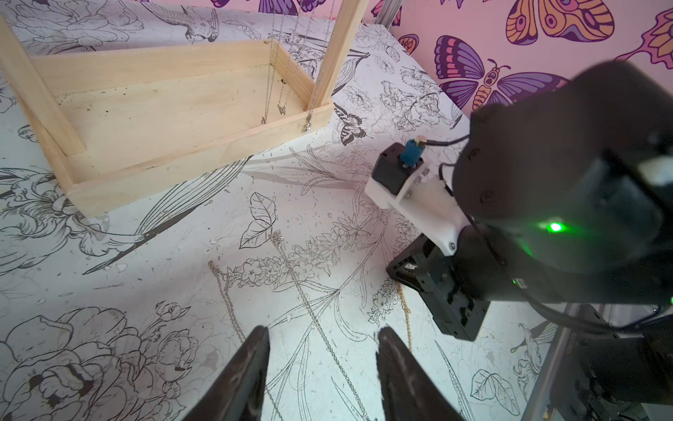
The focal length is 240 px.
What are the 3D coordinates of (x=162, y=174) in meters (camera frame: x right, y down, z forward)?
(-0.156, -0.029, 0.226)

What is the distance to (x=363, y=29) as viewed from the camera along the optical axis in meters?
0.605

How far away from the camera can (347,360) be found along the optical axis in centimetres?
22.4

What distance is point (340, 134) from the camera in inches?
14.90

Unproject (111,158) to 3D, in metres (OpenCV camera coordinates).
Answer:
(-0.215, -0.045, 0.237)

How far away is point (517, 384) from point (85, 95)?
577 millimetres

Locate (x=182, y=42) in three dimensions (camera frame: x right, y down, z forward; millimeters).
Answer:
(-211, -227, 349)

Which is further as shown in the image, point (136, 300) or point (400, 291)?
point (400, 291)

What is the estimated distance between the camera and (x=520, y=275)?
15.2 centimetres

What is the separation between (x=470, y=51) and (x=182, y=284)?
2.364 ft

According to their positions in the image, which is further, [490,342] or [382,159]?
[490,342]

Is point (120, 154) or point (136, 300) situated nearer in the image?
point (136, 300)

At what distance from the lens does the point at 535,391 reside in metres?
0.278

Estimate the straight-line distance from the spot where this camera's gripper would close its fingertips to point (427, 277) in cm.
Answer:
11.4

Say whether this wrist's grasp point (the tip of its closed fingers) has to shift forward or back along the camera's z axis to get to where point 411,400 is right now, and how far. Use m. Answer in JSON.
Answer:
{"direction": "back", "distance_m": 0.033}

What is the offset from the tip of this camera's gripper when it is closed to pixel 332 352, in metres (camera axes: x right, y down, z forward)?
(0.007, 0.079, 0.128)

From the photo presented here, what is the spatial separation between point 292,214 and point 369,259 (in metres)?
0.105

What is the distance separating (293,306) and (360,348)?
7.8 centimetres

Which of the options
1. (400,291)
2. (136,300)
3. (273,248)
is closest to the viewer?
(136,300)

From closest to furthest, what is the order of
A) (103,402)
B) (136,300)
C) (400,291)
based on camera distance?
(103,402)
(136,300)
(400,291)

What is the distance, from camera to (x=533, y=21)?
18.29 inches

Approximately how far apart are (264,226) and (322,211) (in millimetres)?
75

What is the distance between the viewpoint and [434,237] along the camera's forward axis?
0.187 metres

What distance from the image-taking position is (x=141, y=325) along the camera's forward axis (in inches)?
7.28

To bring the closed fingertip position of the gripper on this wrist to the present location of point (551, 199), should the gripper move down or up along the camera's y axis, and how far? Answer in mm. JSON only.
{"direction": "up", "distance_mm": 53}

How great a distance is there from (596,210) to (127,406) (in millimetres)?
275

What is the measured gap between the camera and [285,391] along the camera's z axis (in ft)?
0.645
